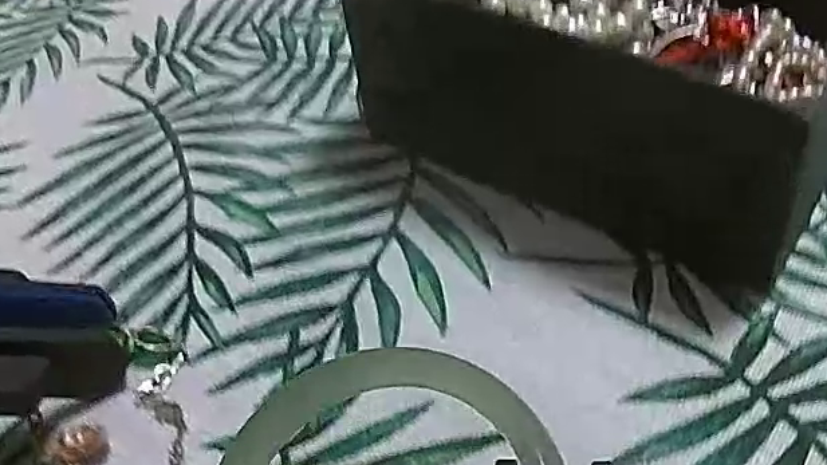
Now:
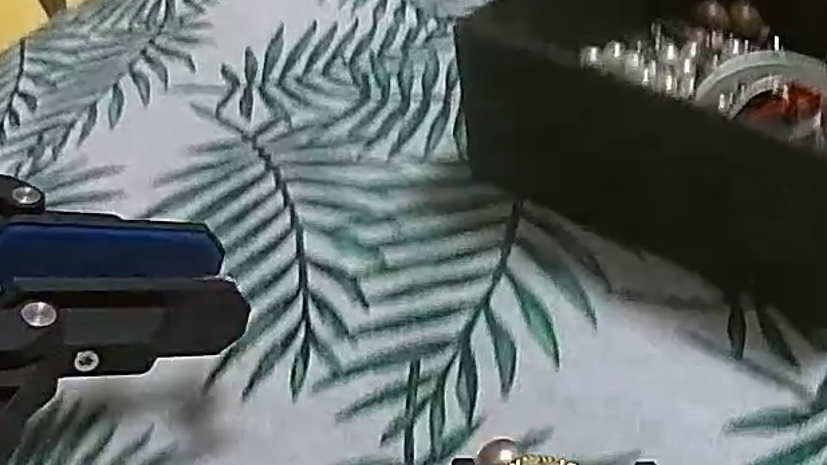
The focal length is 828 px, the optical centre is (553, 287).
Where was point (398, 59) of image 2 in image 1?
[308, 21]
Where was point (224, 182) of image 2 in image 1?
[123, 152]
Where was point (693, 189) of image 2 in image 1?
[589, 136]
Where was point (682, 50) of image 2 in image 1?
out of view
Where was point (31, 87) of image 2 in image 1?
out of view
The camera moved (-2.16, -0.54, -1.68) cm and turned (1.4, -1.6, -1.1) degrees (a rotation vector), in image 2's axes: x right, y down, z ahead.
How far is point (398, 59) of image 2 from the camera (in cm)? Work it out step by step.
Same point in image 1: (308, 21)
Lens distortion: too large to triangulate
Depth by eye: about 31.7 cm
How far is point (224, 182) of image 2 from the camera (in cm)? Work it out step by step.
Same point in image 1: (123, 152)
Lens distortion: too large to triangulate
Depth by eye: about 26.6 cm
